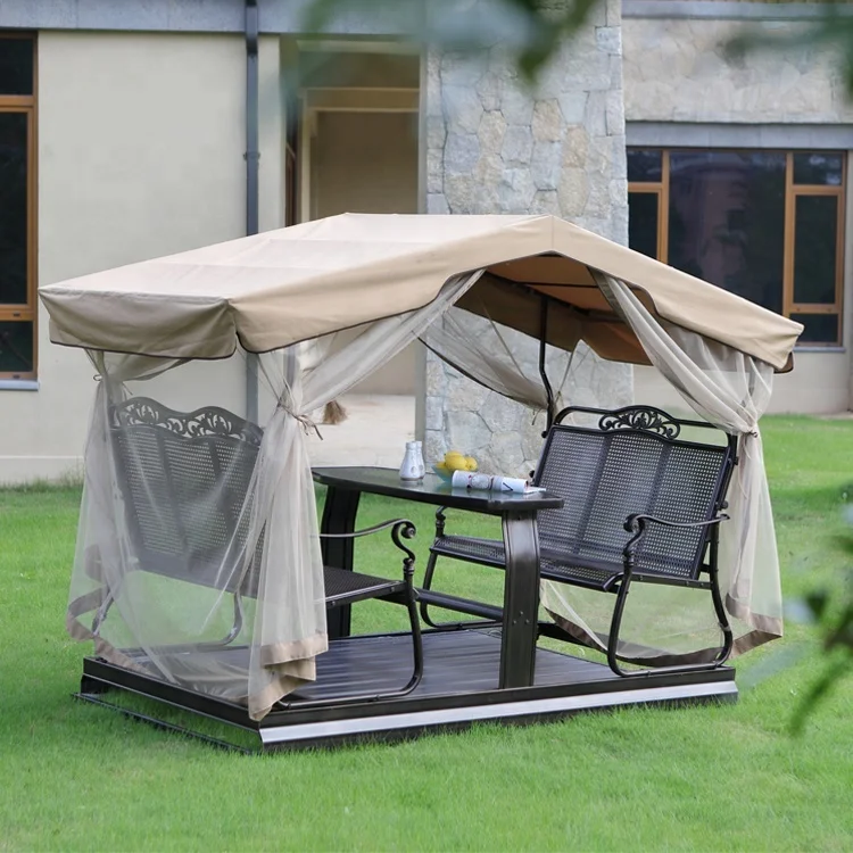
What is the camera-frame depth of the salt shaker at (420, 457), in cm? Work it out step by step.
Edges: (417, 440), (423, 478)
Real span parallel to the image plane ≈ 16.2 cm
Span in the image = √((423 − 417)² + (478 − 440)²) = 38 px
Focal length ≈ 3070 px
Distance from the camera = focal length × real span ÷ span in the image = 3070 × 16.2 ÷ 38 = 1308.8 cm
